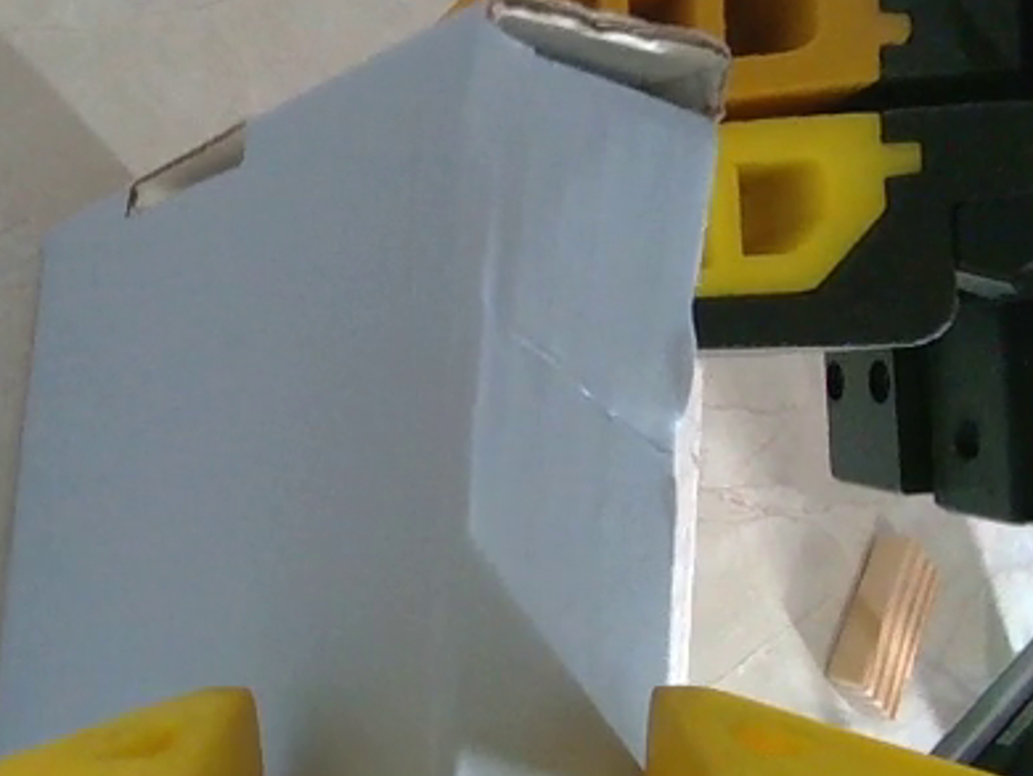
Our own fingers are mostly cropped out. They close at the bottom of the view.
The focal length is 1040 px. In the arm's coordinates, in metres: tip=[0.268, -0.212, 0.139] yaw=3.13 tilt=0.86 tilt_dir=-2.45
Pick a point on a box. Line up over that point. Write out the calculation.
Box: pixel (361, 380)
Where the gripper would land: (451, 744)
Error right in the picture ≈ -0.003 m
Error up in the picture ≈ 0.032 m
Picture right, in the arm's axes = (cos(yaw), sin(yaw)) = (cos(3.13), sin(3.13)) = (-1.000, 0.012)
Picture up, in the arm's axes = (-sin(yaw), cos(yaw)) = (-0.012, -1.000)
Move = error right * picture right + error up * picture up = -0.003 * (-1.000, 0.012) + 0.032 * (-0.012, -1.000) = (0.003, -0.032) m
Goal = tip + move = (0.268, -0.212) + (0.003, -0.032) = (0.271, -0.244) m
Length of the move = sqrt(0.003^2 + (-0.032)^2) = 0.032 m
Lined up before moving (within 0.02 m)? 0.032 >= 0.02, so no
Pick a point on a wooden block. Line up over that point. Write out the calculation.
Wooden block: pixel (878, 636)
Where the gripper would land: (451, 744)
Error right in the picture ≈ 0.298 m
Error up in the picture ≈ -0.051 m, ignoring height (the point only appears above the landing spot because of the viewpoint)
Picture right, in the arm's axes = (cos(yaw), sin(yaw)) = (cos(3.13), sin(3.13)) = (-1.000, 0.012)
Picture up, in the arm's axes = (-sin(yaw), cos(yaw)) = (-0.012, -1.000)
Move = error right * picture right + error up * picture up = 0.298 * (-1.000, 0.012) + (-0.051) * (-0.012, -1.000) = (-0.297, 0.055) m
Goal = tip + move = (0.268, -0.212) + (-0.297, 0.055) = (-0.029, -0.157) m
Length of the move = sqrt((-0.297)^2 + 0.055^2) = 0.302 m
Lined up before moving (within 0.02 m)? 0.302 >= 0.02, so no
